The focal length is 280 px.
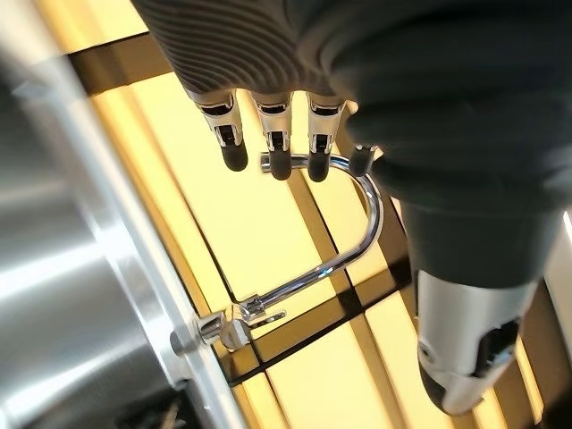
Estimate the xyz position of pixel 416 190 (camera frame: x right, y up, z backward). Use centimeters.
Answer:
(2.9, 0.9, -6.5)

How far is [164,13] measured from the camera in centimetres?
7.2

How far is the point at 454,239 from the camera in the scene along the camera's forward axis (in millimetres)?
66

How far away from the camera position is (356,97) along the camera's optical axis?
6.6cm

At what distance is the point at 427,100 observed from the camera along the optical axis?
0.185 feet

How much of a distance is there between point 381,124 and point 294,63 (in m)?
0.034

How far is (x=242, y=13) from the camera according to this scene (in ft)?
0.218

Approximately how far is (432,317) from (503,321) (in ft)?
0.054

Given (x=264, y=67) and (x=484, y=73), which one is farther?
(x=264, y=67)

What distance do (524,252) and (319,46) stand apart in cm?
6.4

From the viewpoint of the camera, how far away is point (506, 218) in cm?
5.9

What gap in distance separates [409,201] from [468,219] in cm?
1.3

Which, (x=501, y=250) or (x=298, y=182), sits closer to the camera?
(x=501, y=250)

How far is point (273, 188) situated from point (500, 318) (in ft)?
1.939

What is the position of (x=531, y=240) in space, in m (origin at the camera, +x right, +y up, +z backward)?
(0.052, -0.002, -0.061)

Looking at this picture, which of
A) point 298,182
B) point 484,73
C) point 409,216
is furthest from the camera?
point 298,182

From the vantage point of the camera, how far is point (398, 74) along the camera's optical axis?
5.6 centimetres

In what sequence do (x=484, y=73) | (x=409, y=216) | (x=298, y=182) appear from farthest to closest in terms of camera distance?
(x=298, y=182) → (x=409, y=216) → (x=484, y=73)

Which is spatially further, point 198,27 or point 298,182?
point 298,182

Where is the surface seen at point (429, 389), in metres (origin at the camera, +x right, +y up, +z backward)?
(0.044, -0.051, -0.090)

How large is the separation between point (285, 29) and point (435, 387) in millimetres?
109

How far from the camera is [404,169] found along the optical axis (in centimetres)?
6.7

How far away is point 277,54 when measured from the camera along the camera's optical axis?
77mm
